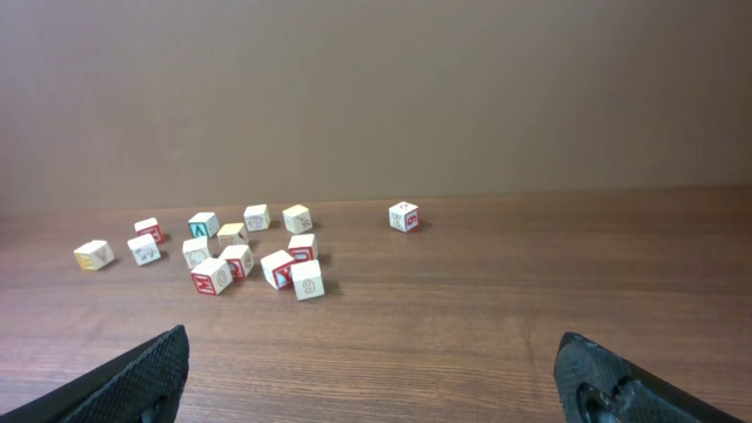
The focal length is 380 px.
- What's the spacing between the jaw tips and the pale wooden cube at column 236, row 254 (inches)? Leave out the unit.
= 16.0
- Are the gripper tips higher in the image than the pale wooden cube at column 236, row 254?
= no
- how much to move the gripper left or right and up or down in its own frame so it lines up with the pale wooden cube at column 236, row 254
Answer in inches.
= 6.6 to the left; 6.7 down
